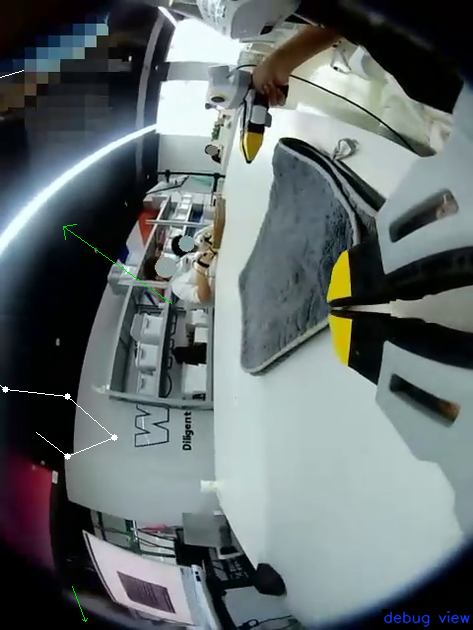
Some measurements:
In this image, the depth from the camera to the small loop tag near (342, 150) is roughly 6 in.
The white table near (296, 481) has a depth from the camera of 7 in.
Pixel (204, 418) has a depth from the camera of 98 in.
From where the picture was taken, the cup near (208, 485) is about 26 in away.
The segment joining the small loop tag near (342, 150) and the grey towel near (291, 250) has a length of 5 in.
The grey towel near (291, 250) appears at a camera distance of 9 in.
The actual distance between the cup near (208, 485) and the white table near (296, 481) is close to 29 in.
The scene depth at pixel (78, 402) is 84 in.
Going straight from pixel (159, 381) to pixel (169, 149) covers 224 in.
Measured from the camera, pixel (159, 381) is 82 in away.
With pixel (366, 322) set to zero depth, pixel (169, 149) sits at 162 in.
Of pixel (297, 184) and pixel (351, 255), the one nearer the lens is pixel (351, 255).
